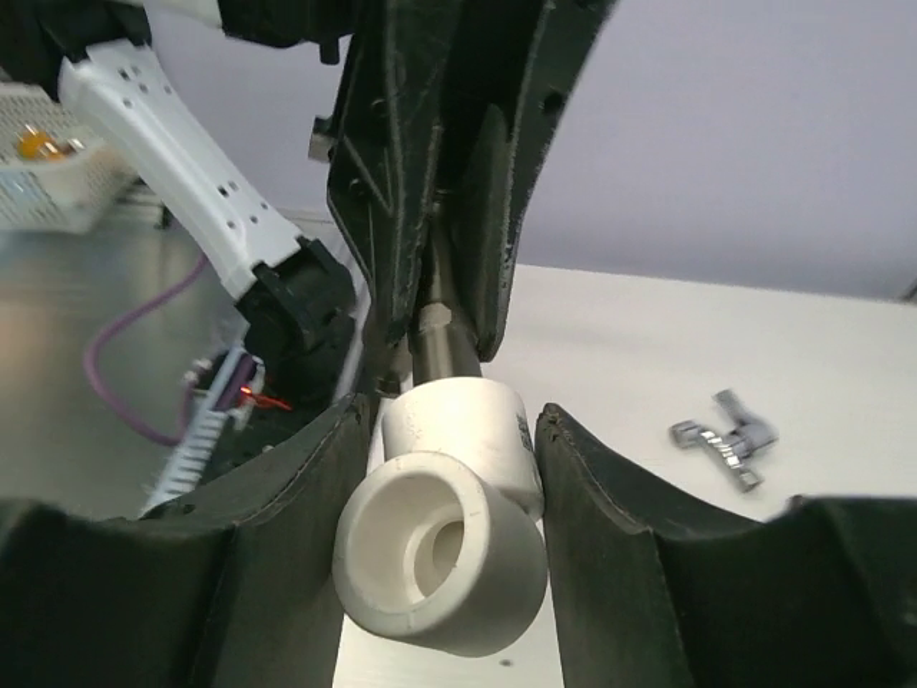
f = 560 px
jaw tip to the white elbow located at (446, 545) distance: 0.044 m.
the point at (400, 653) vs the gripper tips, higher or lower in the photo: Lower.
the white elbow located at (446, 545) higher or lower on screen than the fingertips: Lower.
